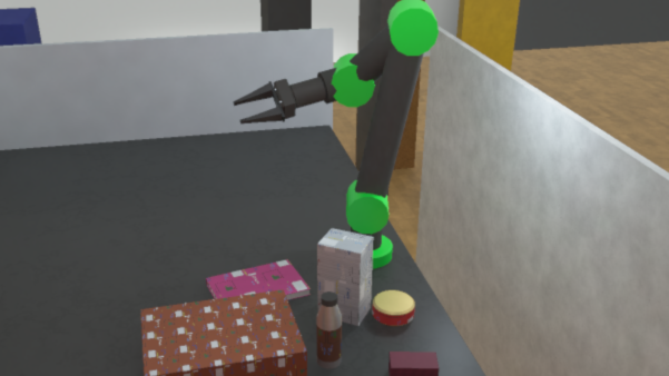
- Work out how far point (278, 174) is from the block located at (413, 368). [feet] No need to be exact.
= 3
- What's the distance from my viewpoint to the book located at (259, 282) (feet)? No need to be exact.
= 5
- From the box located at (220, 345), how far is point (374, 297) (feet)? No need to be exact.
= 1
